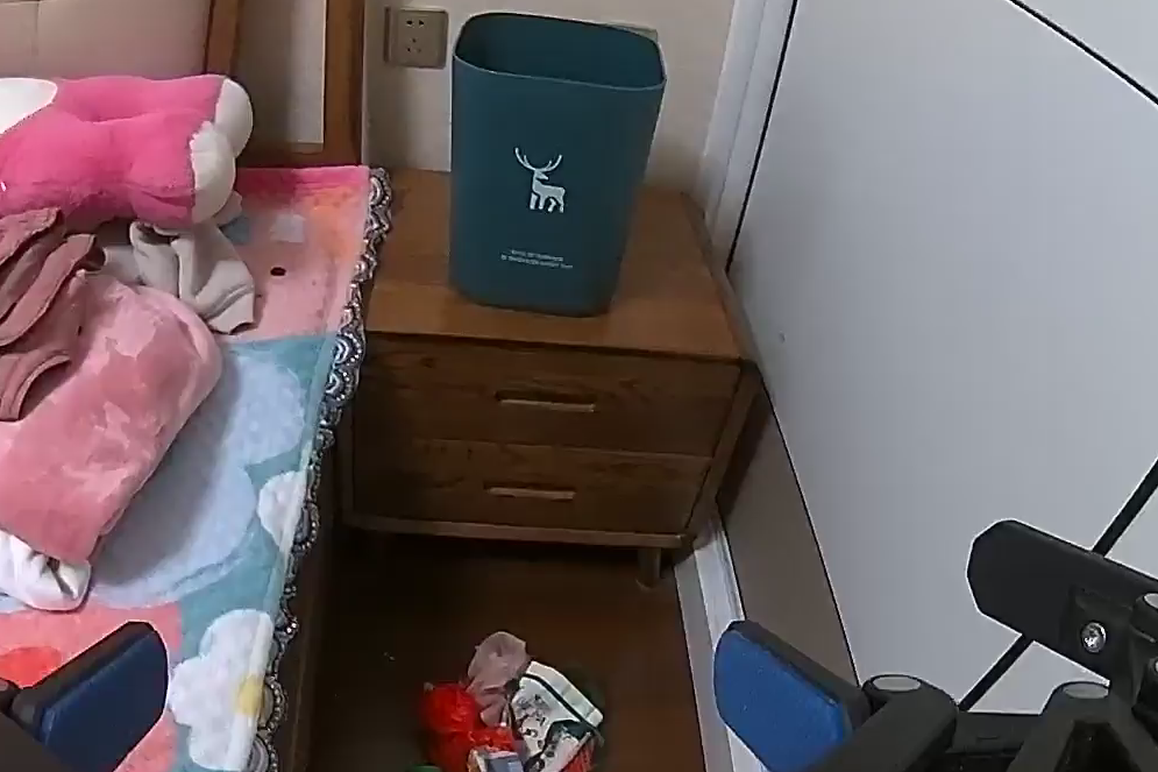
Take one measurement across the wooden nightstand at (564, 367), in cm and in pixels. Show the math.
Physical size ≈ 46.0 cm
Edge pixels: (368, 334), (752, 399)
Size in the image = sqrt((752 - 368)^2 + (399 - 334)^2) = 389 px
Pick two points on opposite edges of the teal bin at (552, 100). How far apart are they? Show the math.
Physical size ≈ 19.7 cm
Edge pixels: (452, 154), (643, 175)
Size in the image = sqrt((643 - 452)^2 + (175 - 154)^2) = 192 px
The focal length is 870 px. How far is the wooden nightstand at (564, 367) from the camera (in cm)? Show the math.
Distance from the camera = focal length * physical size / size in the image = 870 * 46.0 / 389 = 102.9 cm
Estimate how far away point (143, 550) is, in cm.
67.7
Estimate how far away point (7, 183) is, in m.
0.753
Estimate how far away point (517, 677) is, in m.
1.075
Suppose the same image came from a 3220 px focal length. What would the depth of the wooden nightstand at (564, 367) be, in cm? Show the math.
Distance from the camera = focal length * physical size / size in the image = 3220 * 46.0 / 389 = 380.8 cm
